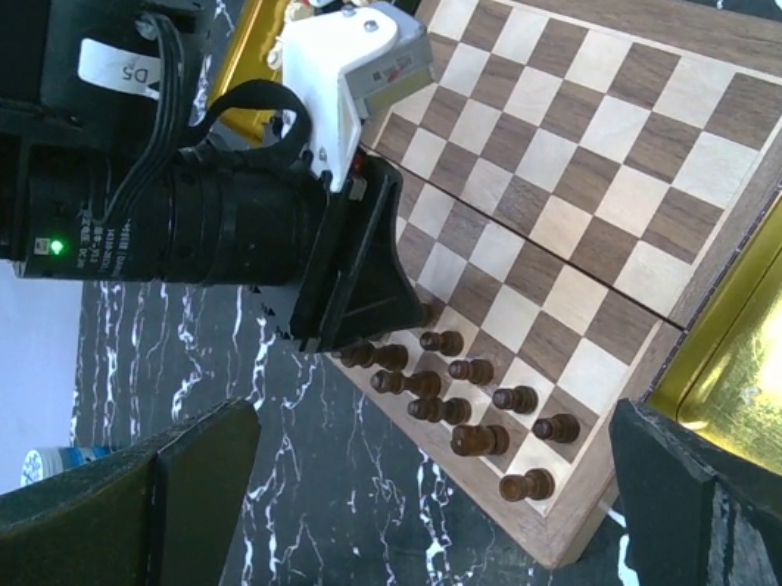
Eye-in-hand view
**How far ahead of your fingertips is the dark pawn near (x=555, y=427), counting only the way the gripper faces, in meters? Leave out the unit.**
0.088

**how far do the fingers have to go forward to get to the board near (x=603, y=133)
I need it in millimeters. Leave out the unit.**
221

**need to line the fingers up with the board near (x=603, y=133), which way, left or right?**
right

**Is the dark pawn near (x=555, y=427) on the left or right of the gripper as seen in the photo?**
right

